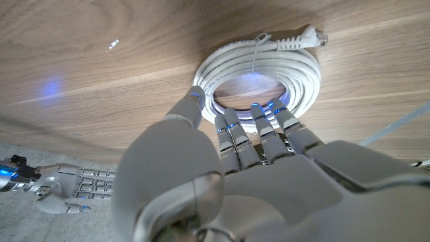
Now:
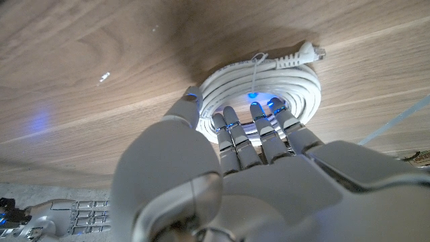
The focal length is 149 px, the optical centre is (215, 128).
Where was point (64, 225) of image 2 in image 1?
[69, 188]
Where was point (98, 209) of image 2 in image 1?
[101, 178]
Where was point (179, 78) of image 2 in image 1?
[183, 52]
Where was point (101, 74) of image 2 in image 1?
[111, 41]
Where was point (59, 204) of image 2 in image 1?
[66, 168]
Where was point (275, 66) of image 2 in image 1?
[276, 48]
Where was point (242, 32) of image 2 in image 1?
[247, 9]
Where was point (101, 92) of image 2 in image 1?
[110, 60]
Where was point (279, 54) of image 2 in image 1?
[281, 36]
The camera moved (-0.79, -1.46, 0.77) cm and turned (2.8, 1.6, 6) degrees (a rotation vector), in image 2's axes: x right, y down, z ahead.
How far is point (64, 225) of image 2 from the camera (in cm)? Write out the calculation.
In image 1: (69, 188)
Lens distortion: small, but non-square pixels can throw off triangulation
Estimated depth ≈ 38.9 cm
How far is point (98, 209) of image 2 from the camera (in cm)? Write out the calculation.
In image 1: (101, 178)
Lens distortion: small, but non-square pixels can throw off triangulation
Estimated depth ≈ 45.8 cm
